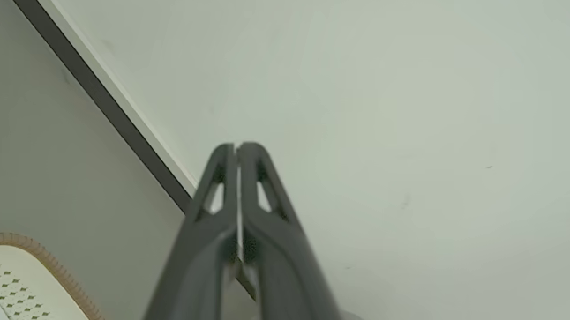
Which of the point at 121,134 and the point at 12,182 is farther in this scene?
the point at 121,134

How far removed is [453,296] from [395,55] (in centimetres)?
60.4

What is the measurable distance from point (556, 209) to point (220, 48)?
697 millimetres

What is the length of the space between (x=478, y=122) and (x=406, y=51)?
189 millimetres

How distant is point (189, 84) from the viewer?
2.480 ft

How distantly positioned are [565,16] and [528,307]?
664 millimetres

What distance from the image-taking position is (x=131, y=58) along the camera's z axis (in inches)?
28.74

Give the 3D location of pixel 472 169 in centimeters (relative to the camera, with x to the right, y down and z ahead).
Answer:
(34.0, 1.6, 83.5)

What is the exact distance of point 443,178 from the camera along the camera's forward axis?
0.850 m

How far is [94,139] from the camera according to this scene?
75.4 centimetres

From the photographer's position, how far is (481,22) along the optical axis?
678mm

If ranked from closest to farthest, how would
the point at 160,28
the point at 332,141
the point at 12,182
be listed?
the point at 12,182 → the point at 160,28 → the point at 332,141

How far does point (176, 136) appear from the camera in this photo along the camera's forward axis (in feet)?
2.704

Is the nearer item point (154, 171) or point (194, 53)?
point (194, 53)

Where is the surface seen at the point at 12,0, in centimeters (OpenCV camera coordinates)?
(-46.7, -27.4, 66.4)

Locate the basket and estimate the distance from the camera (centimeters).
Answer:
(16, 306), 44.4 centimeters

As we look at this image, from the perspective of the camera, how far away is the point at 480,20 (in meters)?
0.677

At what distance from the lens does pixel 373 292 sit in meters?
1.047
